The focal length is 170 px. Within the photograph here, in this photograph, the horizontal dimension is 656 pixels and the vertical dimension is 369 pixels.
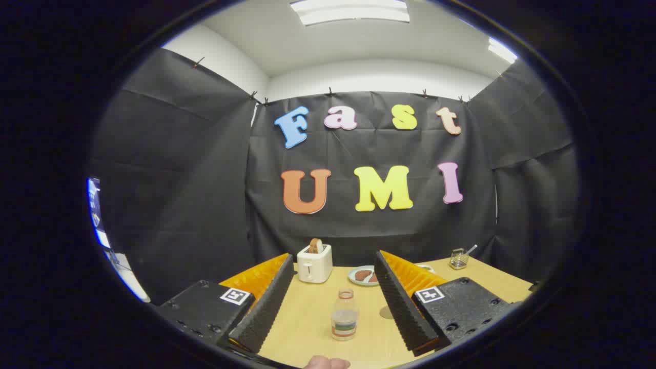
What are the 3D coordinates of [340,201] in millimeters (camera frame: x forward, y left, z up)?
(991, -45, -68)

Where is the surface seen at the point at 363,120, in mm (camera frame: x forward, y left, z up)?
(1105, -226, 585)

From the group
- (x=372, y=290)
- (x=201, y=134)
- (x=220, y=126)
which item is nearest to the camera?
(x=372, y=290)

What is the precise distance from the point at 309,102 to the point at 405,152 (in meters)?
0.878

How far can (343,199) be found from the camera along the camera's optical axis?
0.992 metres

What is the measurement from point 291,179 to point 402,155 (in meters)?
0.748

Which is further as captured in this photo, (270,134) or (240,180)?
(270,134)

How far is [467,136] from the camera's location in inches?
37.85

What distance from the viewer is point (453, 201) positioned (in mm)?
895

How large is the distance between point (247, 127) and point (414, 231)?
1.394m

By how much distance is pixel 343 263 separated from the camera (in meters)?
0.895

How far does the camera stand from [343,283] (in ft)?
2.005

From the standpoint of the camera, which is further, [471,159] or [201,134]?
[471,159]

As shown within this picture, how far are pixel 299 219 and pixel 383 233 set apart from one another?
0.503m

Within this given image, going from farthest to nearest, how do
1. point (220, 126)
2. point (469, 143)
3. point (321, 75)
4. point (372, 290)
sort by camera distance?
point (321, 75) → point (469, 143) → point (220, 126) → point (372, 290)

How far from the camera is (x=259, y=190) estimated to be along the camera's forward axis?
1.020 meters

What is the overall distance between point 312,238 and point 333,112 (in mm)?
1025

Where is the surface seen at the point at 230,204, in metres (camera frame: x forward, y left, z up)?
(0.879, 0.610, -0.094)

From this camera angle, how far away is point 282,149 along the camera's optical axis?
1127 mm

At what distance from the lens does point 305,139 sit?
1.116 m

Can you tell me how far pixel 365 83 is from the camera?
128.3cm

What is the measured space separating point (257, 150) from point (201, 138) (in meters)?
0.424
